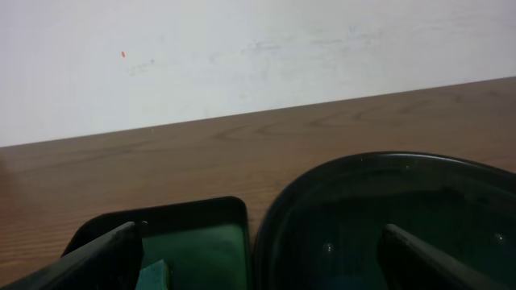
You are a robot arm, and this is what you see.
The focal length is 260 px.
the green sponge side relative to gripper (left/right): left
the green sponge vertical offset from gripper line, gripper frame (cm; count up as positive): -13.8
the green sponge along-axis distance ahead of gripper (cm): 8.5
